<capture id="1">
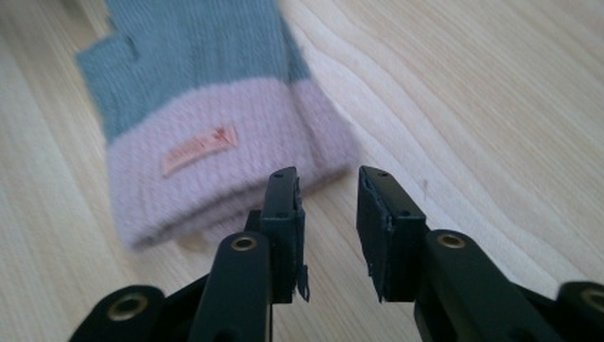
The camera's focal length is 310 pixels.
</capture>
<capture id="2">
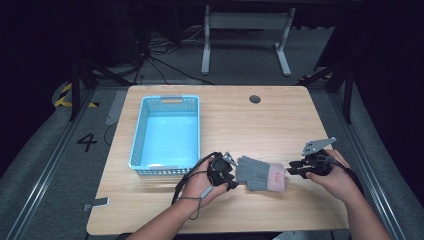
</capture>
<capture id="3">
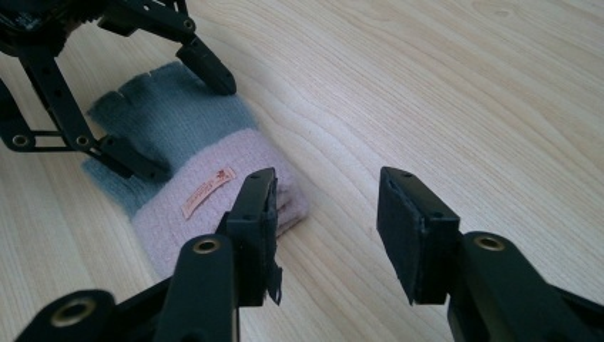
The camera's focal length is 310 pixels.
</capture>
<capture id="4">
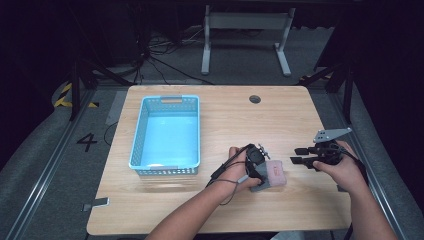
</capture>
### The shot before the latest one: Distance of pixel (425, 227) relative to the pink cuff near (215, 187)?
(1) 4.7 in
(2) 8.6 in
(1) 4.7 in

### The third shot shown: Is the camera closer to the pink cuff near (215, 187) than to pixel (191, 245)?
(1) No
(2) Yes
(1) No

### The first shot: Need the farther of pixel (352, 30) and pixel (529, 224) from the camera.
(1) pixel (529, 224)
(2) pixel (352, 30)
(2) pixel (352, 30)

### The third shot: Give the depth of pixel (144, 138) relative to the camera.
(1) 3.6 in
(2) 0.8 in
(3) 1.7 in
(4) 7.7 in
(4) 7.7 in

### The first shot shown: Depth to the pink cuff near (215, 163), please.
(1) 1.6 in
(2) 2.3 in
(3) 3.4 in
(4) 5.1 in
(4) 5.1 in

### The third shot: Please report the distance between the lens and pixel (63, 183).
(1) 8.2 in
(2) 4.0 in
(1) 8.2 in

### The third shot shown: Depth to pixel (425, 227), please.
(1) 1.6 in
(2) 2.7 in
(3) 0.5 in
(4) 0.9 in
(2) 2.7 in

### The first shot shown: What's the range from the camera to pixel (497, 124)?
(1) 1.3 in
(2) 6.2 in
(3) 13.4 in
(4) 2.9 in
(2) 6.2 in

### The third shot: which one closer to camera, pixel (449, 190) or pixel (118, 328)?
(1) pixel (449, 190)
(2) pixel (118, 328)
(2) pixel (118, 328)

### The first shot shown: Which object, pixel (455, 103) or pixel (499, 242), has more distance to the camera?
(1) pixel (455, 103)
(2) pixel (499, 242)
(1) pixel (455, 103)

